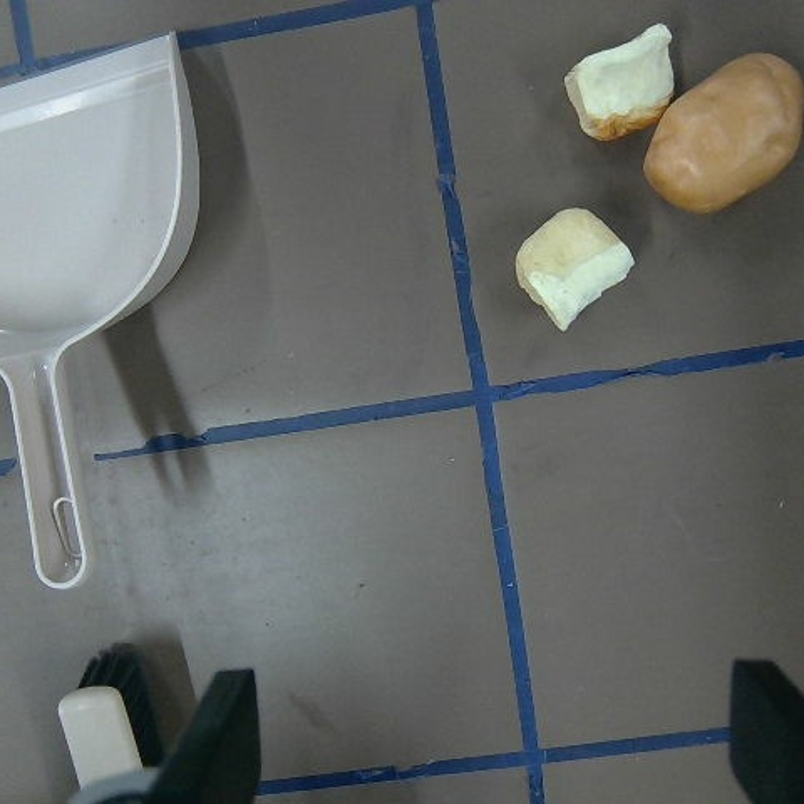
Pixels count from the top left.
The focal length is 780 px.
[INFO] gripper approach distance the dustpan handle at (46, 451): 0.27 meters
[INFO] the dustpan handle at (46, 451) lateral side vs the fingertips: left
